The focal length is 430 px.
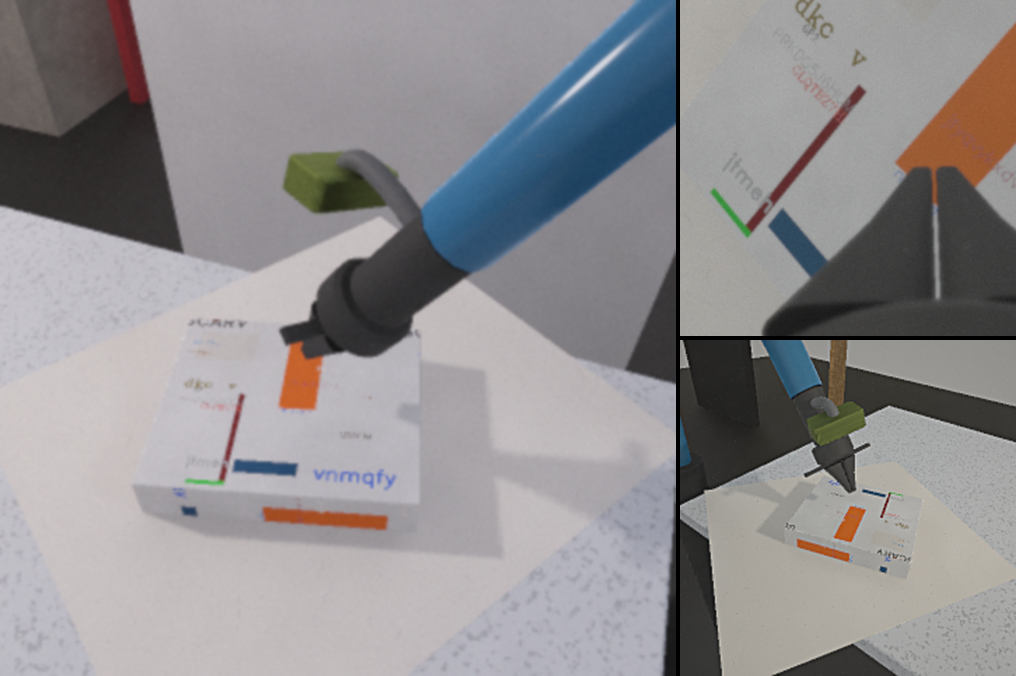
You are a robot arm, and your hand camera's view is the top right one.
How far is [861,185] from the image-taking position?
17.0 cm

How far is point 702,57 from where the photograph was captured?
0.26m

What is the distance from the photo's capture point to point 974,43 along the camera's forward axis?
14.4 cm

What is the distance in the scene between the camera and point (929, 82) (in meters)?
0.15

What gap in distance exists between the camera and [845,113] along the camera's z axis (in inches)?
6.73

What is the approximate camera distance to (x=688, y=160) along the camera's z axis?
21.1cm

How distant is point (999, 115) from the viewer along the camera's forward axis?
0.14 meters
